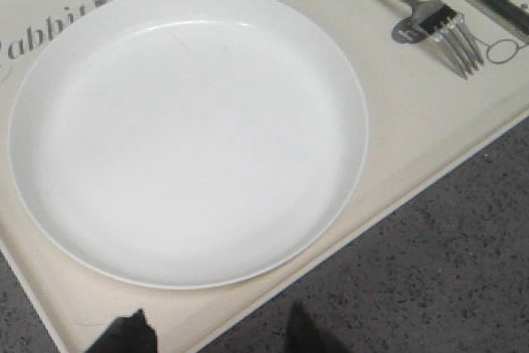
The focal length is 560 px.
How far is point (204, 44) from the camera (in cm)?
33.4
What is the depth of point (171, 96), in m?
0.320
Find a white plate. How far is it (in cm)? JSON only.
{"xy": [189, 124], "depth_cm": 31.2}
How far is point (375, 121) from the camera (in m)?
0.311
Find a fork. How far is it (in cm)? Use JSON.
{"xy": [435, 18], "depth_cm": 32.2}
